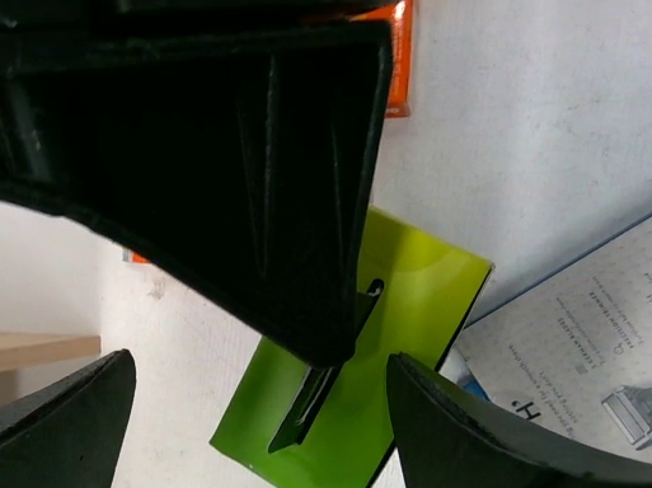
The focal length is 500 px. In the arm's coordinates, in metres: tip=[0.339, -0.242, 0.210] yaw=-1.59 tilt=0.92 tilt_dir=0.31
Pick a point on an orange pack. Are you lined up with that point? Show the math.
Orange pack: at (399, 14)
Spot straight below the gripper: (274, 359)
Gap right in the image ≈ 0.006 m
Gap up in the image ≈ 0.189 m
Image right, in the arm's axes = (cos(yaw), sin(yaw)) = (cos(-1.59), sin(-1.59)) = (-0.019, -1.000)
Image up, in the arm's axes = (-sin(yaw), cos(yaw)) = (1.000, -0.019)
Move = gap right × image right + gap up × image up = 0.006 × (-0.019, -1.000) + 0.189 × (1.000, -0.019) = (0.189, -0.010) m
New position = tip + move = (0.339, -0.242) + (0.189, -0.010) = (0.528, -0.252) m
Length of the move = √(0.189² + (-0.010)²) = 0.189 m
Lined up (within 0.02 m)? 0.189 ≥ 0.02, so no
